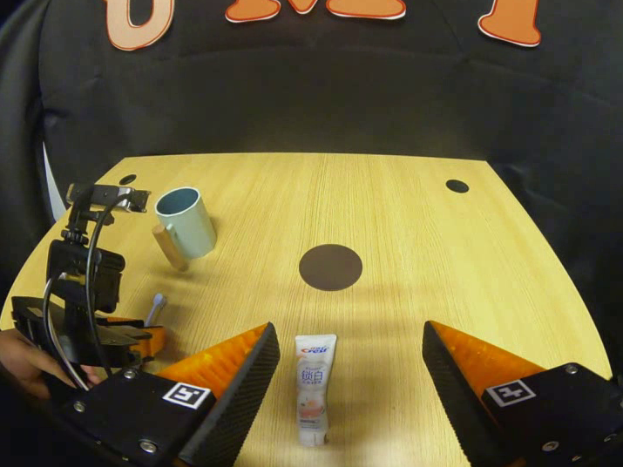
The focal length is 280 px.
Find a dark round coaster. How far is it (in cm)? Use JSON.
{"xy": [330, 267], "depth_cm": 36.8}
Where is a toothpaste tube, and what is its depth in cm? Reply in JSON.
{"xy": [314, 384], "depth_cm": 21.4}
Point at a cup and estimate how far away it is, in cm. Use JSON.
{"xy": [186, 219], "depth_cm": 33.8}
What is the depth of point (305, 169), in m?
0.597
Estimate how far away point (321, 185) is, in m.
0.542
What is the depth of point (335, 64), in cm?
49.1
